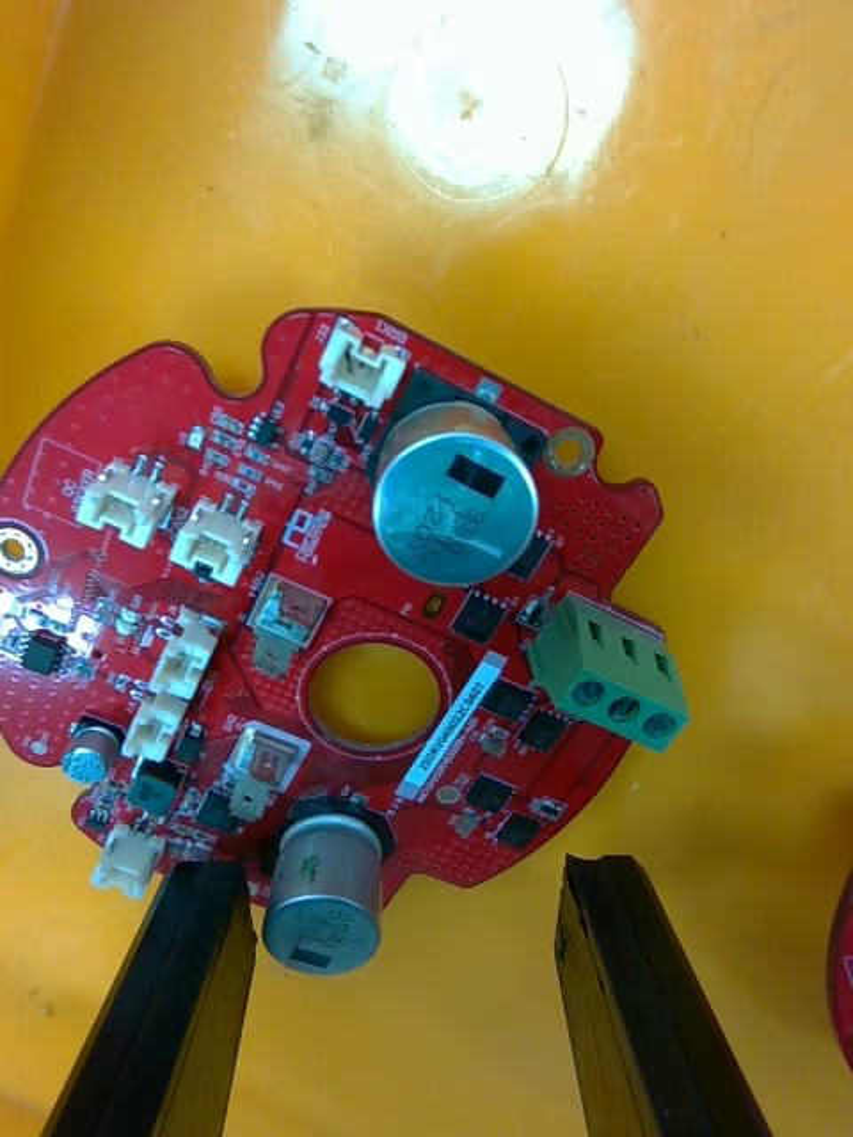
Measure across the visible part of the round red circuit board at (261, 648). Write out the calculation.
Actual span ≈ 8.3 cm
Edges: (66, 776), (595, 430)
Span in the image = √((595 − 66)² + (776 − 430)²) = 632 px
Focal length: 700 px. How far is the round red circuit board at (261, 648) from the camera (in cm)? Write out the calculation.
Distance = focal length × actual span / span in the image = 700 × 8.3 / 632 = 9.2 cm
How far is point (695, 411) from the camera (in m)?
0.086
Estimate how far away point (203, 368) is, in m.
0.079
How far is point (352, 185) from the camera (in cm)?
8.2
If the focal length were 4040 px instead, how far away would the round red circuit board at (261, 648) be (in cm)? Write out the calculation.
Distance = focal length × actual span / span in the image = 4040 × 8.3 / 632 = 53.1 cm
